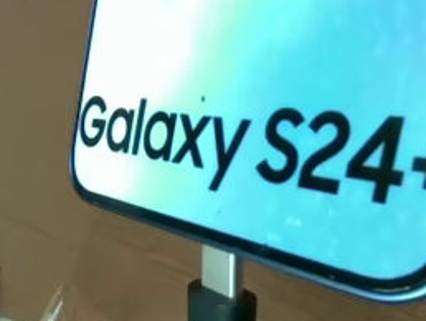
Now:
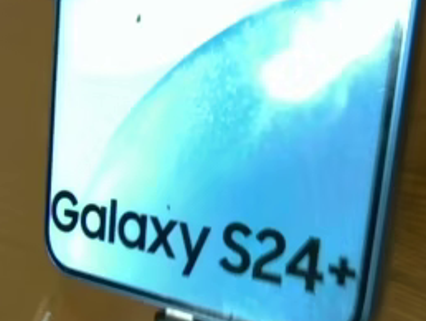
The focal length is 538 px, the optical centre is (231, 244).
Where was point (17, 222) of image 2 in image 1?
[40, 209]
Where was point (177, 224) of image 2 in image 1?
moved
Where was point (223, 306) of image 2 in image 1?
moved
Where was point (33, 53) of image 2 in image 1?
[74, 43]
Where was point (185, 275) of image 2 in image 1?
moved
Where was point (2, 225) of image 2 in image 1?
[26, 210]
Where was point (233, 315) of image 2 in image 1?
moved
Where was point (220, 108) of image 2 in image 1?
moved
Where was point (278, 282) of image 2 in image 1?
moved
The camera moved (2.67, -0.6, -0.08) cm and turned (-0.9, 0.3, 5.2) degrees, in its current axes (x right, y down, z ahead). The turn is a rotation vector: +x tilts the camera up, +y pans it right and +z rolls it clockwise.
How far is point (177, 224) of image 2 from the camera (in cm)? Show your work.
In image 1: it moved, so can't triangulate
Depth by eye ≈ 9.7 cm
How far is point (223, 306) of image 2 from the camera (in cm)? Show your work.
In image 1: it moved, so can't triangulate
Depth by eye ≈ 9.2 cm
